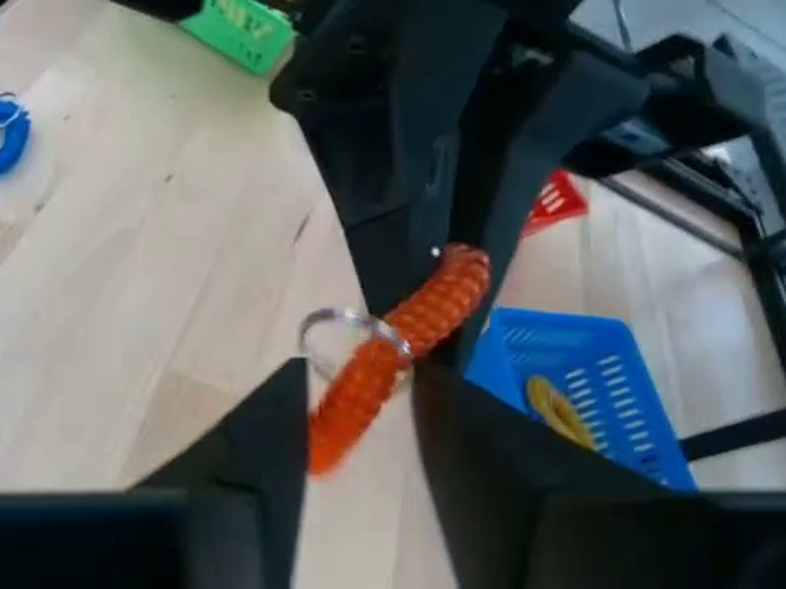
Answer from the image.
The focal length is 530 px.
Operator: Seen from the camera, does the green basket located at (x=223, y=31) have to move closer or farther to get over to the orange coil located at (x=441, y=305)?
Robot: closer
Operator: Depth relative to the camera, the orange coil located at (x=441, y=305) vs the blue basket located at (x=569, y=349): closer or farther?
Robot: closer
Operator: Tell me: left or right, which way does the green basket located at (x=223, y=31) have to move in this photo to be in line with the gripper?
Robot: right
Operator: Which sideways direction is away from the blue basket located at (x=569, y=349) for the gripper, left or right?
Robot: left
